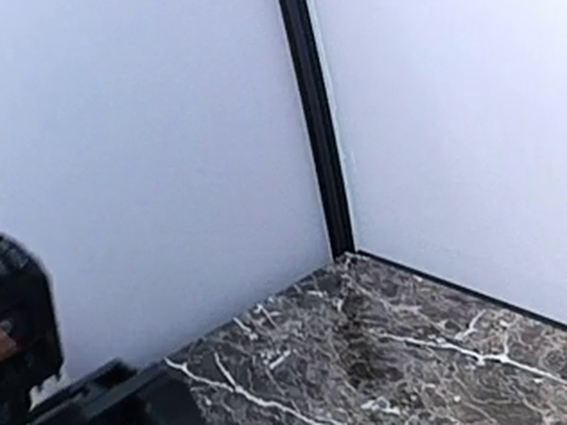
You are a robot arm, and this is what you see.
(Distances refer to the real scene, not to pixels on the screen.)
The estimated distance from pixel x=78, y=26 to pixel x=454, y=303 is 601mm.
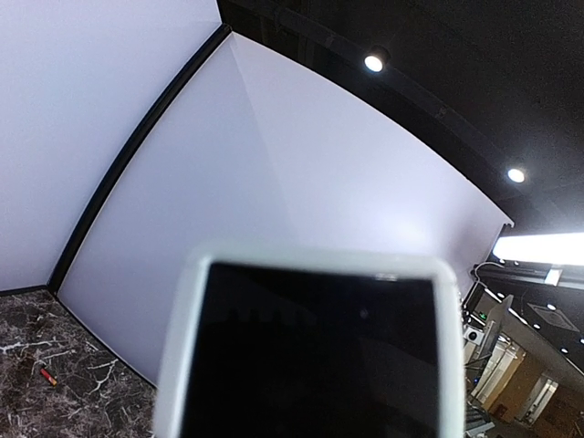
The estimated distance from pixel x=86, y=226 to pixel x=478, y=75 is 2688mm.
